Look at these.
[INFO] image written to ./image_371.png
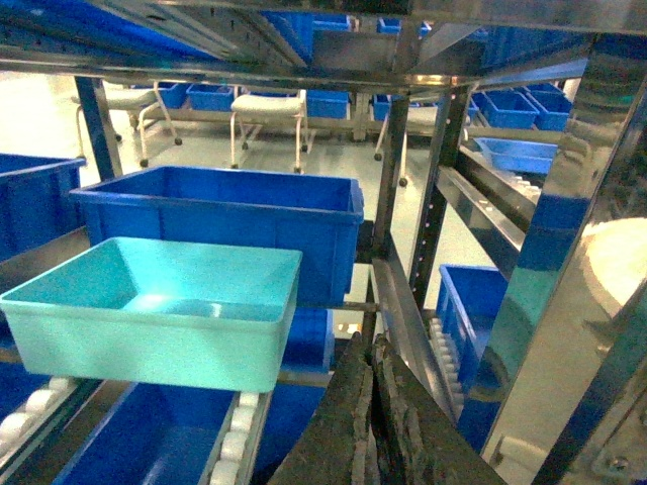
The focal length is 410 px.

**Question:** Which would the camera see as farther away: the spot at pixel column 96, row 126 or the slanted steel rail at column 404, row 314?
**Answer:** the spot at pixel column 96, row 126

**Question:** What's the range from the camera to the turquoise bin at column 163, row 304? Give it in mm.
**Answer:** about 667 mm

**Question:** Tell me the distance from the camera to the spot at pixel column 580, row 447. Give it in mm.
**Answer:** about 272 mm

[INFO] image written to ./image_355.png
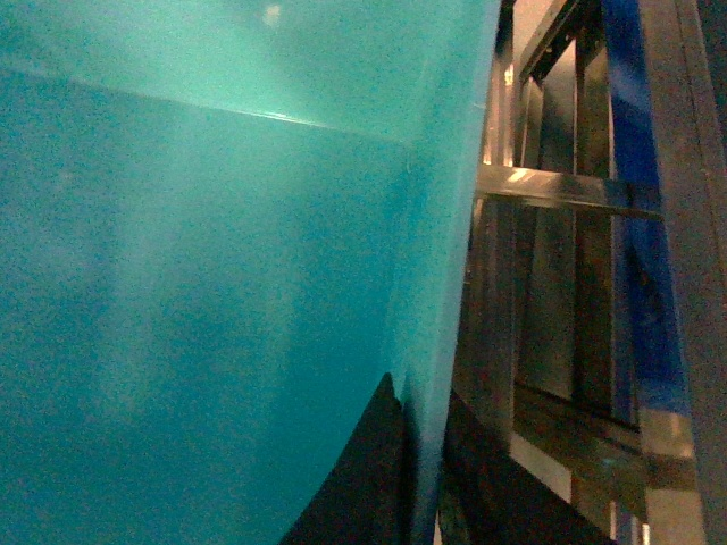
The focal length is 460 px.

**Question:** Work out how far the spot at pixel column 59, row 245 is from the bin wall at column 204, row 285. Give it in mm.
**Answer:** about 64 mm

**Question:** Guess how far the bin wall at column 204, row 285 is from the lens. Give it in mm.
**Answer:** about 192 mm

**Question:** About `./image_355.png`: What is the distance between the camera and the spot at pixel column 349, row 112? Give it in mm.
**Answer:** about 197 mm

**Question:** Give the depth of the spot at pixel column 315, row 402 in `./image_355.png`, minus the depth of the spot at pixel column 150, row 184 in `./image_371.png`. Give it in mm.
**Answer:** -725 mm

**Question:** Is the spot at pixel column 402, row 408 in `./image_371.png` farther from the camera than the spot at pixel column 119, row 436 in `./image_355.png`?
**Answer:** no

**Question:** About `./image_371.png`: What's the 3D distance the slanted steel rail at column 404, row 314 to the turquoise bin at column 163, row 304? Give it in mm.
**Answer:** about 393 mm

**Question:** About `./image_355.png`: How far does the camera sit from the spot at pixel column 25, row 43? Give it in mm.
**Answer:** about 192 mm

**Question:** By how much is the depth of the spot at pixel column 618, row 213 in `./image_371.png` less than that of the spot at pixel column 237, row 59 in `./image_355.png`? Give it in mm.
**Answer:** 33 mm

